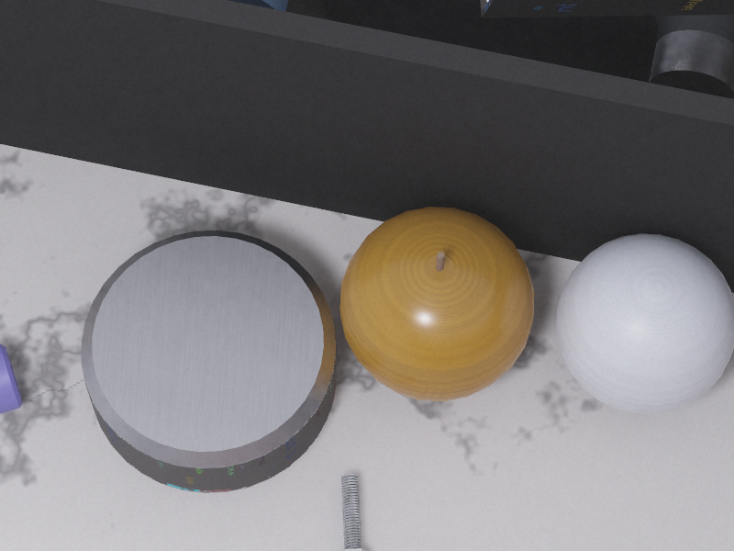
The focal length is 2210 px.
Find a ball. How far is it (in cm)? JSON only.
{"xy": [646, 323], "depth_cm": 71.2}
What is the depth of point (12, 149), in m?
0.801
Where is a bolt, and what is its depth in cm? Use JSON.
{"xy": [350, 512], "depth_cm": 73.9}
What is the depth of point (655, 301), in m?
0.712
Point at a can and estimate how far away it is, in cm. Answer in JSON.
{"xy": [210, 361], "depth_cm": 73.1}
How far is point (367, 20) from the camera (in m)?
0.819
